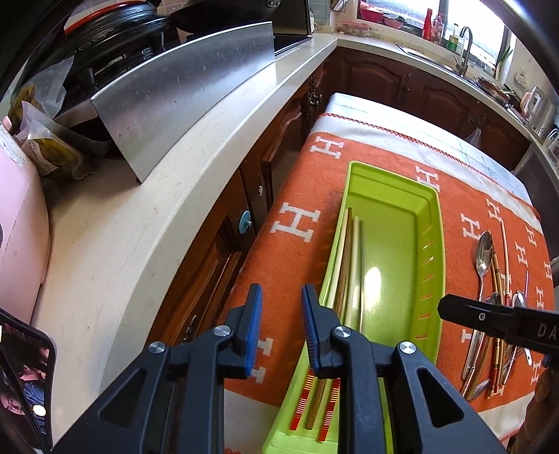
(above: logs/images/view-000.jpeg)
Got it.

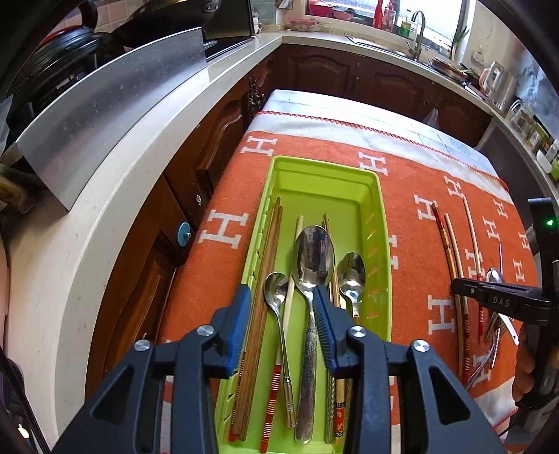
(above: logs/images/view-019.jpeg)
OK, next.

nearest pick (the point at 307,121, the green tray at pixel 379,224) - The green tray at pixel 379,224
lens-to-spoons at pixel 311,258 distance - 18.6 centimeters
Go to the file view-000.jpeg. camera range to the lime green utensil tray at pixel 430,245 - 19.4 centimeters
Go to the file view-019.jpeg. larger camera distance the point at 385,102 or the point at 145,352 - The point at 385,102
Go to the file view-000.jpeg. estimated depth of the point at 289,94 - 27.7 centimeters
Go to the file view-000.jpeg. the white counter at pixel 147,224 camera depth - 13.3 centimeters
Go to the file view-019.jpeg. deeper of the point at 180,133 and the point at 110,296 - The point at 180,133
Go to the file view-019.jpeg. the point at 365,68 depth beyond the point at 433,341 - 46.8 centimeters
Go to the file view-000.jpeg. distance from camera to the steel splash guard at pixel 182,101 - 16.1 centimeters
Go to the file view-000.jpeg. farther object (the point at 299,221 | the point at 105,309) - The point at 299,221
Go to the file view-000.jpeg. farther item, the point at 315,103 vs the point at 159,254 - The point at 315,103
